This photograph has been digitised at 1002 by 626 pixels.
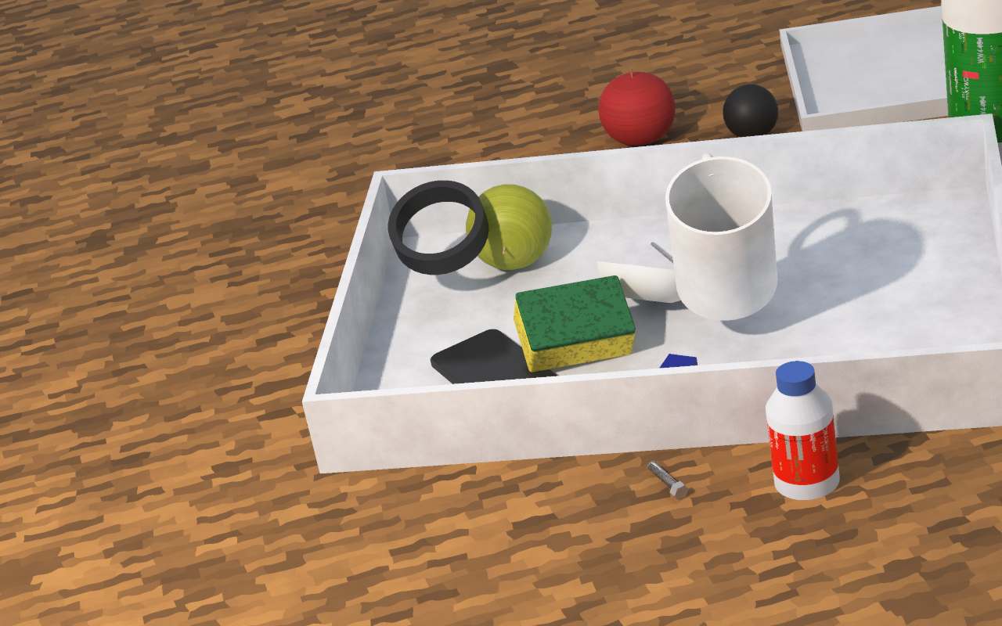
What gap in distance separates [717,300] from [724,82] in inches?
21.72

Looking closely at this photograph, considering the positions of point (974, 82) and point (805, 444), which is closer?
point (805, 444)

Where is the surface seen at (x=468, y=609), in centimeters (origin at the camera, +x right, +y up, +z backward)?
(-2.5, -22.8, -169.8)

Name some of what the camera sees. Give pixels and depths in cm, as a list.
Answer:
- sponge [574,323]: 192.9 cm
- mug [726,258]: 185.5 cm

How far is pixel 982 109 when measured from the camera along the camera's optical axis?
2.086 meters

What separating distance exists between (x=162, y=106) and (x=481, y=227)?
0.675 m

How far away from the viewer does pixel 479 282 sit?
2.108 m

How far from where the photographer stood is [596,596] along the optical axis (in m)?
1.686

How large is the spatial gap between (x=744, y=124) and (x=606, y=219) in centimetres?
18.7

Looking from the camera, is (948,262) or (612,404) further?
(948,262)

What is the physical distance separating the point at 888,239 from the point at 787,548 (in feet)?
1.498

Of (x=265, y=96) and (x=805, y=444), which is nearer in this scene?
(x=805, y=444)

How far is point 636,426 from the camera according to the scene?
1.825 meters

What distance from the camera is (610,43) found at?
2.523 meters

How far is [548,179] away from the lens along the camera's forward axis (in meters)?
2.155

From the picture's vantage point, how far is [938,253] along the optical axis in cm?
202.0

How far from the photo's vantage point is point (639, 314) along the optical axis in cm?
201.3

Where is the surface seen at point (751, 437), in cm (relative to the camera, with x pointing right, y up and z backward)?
(20.7, -10.2, -181.9)
